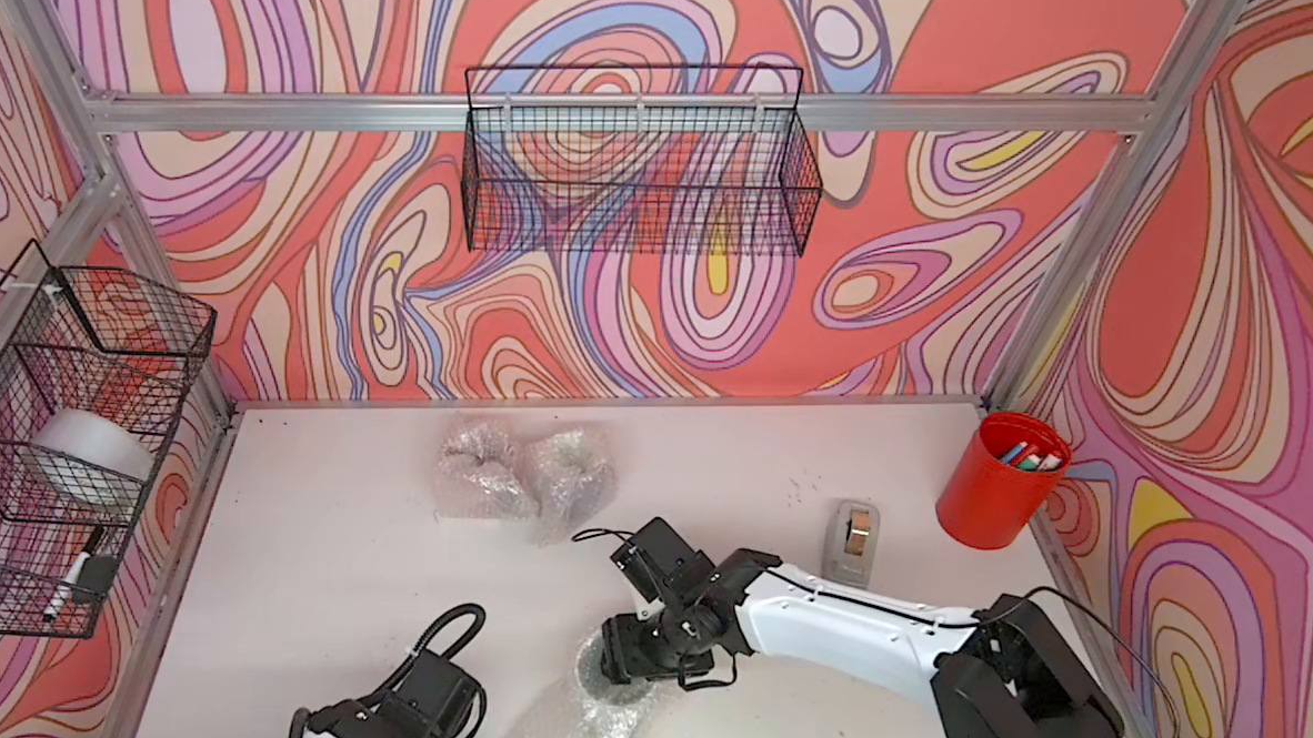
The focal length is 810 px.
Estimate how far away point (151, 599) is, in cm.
106.6
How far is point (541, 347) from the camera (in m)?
1.192
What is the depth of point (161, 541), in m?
1.100
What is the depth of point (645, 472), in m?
1.159
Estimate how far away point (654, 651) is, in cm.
79.7
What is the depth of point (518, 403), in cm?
127.1
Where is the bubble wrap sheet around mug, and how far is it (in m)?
(485, 471), 1.013 m
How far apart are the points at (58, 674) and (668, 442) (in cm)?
83.8
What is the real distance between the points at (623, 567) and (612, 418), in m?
0.521
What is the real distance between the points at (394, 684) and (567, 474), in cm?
38.9
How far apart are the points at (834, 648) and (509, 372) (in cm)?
76.1
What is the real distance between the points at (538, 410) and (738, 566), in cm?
62.7
